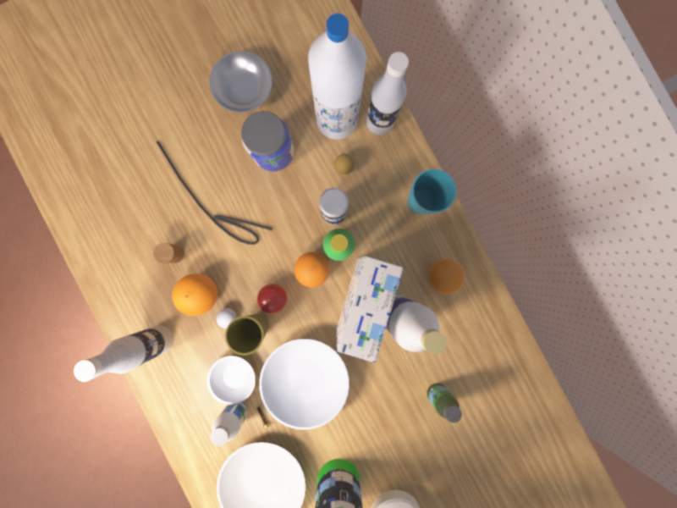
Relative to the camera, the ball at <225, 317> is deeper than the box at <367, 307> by 172 millimeters.
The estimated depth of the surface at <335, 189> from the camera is 653 millimeters.
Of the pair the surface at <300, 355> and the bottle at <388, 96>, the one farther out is the surface at <300, 355>.
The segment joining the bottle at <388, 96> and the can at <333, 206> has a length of 208 millimeters.
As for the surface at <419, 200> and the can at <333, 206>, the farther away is the surface at <419, 200>.
